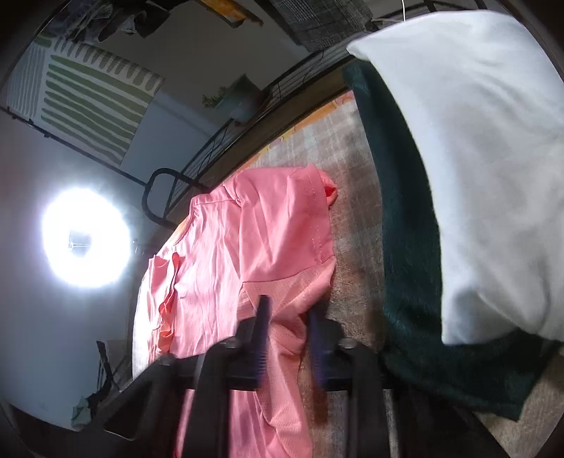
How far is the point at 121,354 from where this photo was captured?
1723 mm

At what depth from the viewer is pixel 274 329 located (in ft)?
0.368

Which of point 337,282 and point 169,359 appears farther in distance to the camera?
point 337,282

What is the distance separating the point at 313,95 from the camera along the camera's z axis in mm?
504

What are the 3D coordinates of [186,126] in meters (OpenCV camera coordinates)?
(-0.570, -0.674, 1.063)

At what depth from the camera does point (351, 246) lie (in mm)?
122

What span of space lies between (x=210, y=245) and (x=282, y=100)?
0.505 meters

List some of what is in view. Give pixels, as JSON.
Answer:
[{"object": "ring light", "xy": [83, 238]}]

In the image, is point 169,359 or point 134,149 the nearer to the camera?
point 169,359

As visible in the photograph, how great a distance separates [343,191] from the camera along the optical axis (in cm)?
14.1

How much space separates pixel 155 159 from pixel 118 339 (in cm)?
198.6

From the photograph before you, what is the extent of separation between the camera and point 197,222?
0.288m

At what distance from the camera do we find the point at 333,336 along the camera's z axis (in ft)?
0.271

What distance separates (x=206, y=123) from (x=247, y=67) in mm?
418

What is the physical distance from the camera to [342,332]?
0.280ft

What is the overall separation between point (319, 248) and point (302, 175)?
51mm

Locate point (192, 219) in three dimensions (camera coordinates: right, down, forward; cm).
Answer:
(-13.7, -3.3, 30.6)

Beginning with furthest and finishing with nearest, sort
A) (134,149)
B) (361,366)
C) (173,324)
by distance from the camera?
(134,149), (173,324), (361,366)
